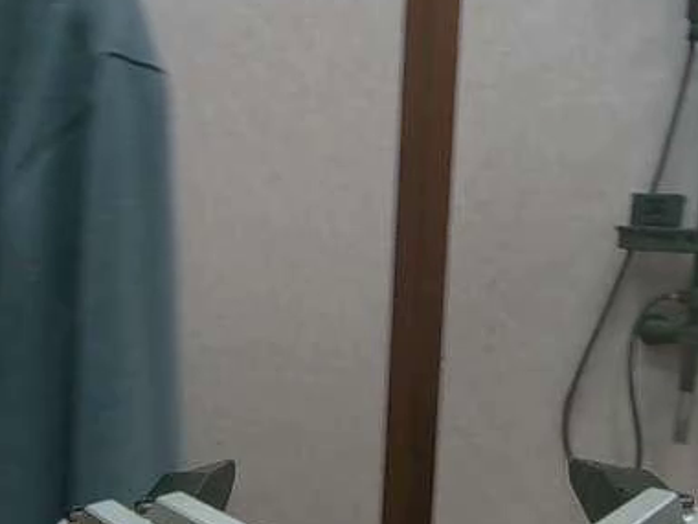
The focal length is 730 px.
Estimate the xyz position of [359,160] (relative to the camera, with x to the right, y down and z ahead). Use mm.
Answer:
(23, -219, 1598)

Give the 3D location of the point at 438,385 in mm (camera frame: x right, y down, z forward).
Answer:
(81, 112, 649)

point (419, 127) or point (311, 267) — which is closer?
point (419, 127)

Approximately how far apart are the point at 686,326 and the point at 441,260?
31.08 inches

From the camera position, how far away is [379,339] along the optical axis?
1.57m

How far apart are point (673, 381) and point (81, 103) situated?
128.3 centimetres

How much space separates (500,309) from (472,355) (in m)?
0.11

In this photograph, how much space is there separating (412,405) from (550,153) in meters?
0.91

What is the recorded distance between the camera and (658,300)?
1.28 m

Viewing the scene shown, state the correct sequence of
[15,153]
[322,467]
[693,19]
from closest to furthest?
[15,153]
[693,19]
[322,467]

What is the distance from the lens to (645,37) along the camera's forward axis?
1.33m

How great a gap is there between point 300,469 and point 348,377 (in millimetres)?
257

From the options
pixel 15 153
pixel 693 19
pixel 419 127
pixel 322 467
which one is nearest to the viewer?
pixel 15 153

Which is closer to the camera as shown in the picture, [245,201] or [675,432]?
[675,432]

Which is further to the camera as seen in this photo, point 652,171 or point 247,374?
point 247,374

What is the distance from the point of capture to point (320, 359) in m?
1.64

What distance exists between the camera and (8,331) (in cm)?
25.4

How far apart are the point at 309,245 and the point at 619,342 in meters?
0.70

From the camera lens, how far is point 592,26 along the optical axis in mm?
1375

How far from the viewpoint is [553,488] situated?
1399 millimetres

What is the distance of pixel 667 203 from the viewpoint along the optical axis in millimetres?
1207

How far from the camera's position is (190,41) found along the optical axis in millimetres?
1806

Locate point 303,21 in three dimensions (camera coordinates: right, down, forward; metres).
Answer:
(-0.100, -0.538, 1.660)
